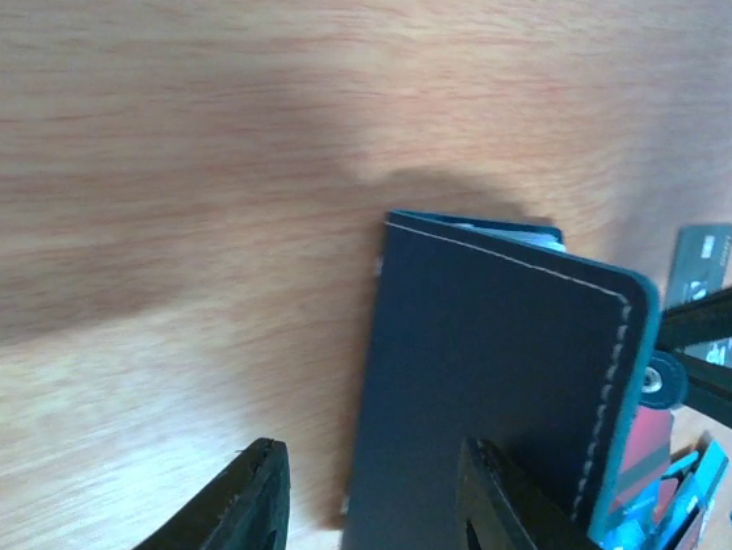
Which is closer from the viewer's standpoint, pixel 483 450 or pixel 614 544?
pixel 483 450

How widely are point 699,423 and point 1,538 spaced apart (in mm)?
333

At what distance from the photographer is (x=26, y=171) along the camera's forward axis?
9.6 cm

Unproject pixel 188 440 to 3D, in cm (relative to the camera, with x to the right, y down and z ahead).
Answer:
(-4.4, 4.1, 12.6)

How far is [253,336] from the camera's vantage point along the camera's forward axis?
12.9 centimetres

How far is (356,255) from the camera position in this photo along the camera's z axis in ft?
0.460

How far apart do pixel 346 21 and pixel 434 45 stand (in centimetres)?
2.7

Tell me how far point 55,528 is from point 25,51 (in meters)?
0.099

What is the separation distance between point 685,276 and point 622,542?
0.450 feet

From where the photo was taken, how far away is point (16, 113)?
0.093 metres

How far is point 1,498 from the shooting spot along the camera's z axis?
10.6 centimetres

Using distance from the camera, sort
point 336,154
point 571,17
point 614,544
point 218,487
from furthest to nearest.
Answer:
1. point 614,544
2. point 571,17
3. point 336,154
4. point 218,487

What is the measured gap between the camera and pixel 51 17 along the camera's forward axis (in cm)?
9.3

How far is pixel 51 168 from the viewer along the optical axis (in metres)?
0.098

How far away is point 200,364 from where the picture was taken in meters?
0.123

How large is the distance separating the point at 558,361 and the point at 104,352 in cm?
9.4

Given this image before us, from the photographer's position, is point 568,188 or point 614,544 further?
point 614,544

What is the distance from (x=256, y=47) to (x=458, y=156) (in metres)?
0.066

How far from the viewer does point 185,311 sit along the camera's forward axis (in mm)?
118

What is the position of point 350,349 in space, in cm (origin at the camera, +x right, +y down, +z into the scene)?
(-0.4, 2.1, 14.6)

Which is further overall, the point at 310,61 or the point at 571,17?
the point at 571,17

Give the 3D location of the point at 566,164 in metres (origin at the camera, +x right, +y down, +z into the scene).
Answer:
(0.070, -0.038, 0.179)

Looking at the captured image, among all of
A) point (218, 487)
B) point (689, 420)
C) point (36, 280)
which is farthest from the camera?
point (689, 420)
